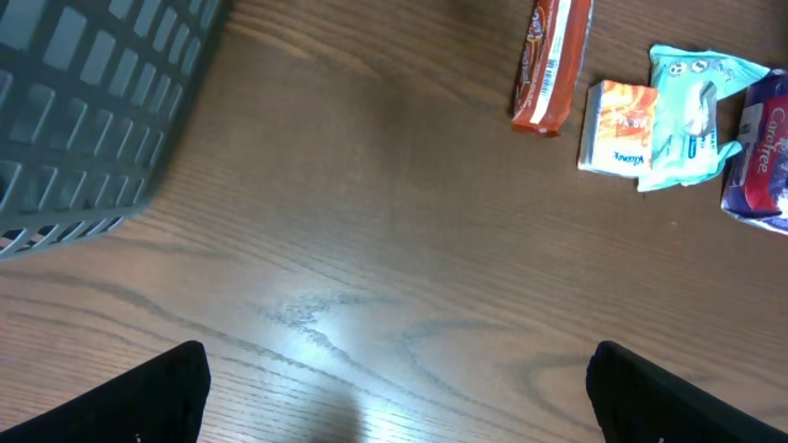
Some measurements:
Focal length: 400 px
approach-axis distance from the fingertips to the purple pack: 9.2 in
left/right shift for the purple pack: Right 11.6 in
